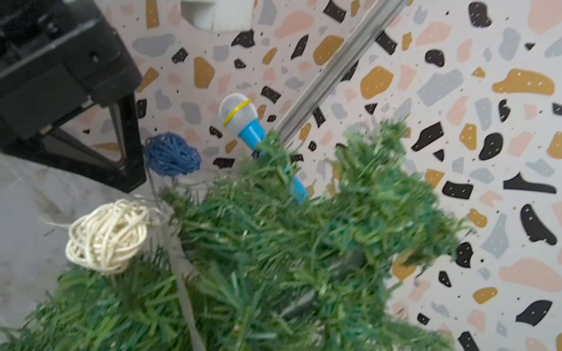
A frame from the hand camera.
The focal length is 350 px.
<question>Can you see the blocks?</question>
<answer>no</answer>
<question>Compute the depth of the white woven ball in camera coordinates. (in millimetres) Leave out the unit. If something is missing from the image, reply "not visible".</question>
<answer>160</answer>
